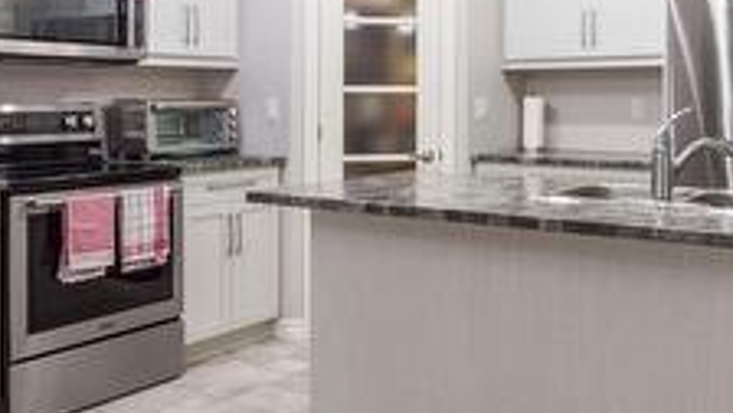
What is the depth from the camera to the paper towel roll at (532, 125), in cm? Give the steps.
Edge pixels: (534, 95), (534, 155)
Real size across the view: about 34.2 cm
Size in the image = 155 - 95 = 60 px
Focal length: about 870 px
Distance = focal length * real size / size in the image = 870 * 34.2 / 60 = 495.9 cm
